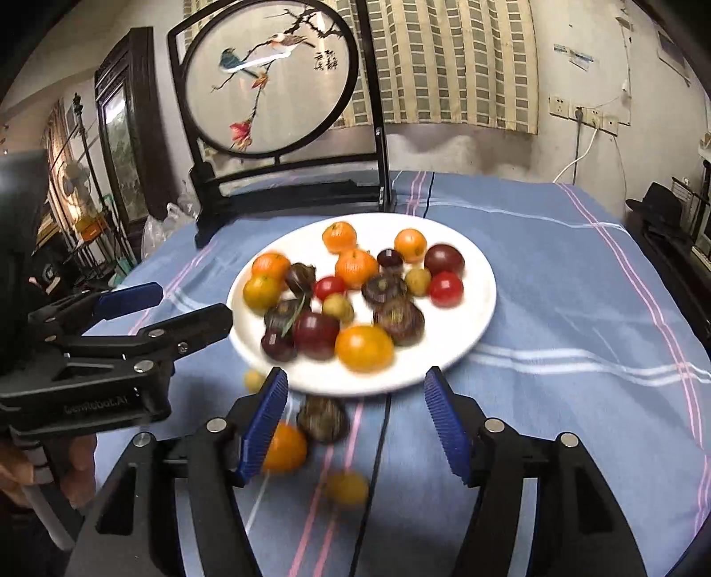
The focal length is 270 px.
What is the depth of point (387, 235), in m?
0.333
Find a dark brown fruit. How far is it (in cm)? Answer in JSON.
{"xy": [398, 317], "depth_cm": 20.6}
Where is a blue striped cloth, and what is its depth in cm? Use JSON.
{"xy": [589, 347], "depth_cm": 17.5}
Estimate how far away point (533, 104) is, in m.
0.559
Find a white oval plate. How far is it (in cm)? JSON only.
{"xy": [453, 331], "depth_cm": 21.6}
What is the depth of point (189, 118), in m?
0.321
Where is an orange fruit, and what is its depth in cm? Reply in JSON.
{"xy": [339, 237], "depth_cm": 31.7}
